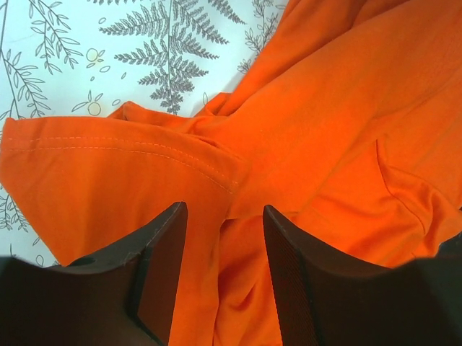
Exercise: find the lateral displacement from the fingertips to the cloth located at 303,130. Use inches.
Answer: 2.0 in to the right
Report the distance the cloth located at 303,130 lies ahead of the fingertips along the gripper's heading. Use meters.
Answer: 0.057 m
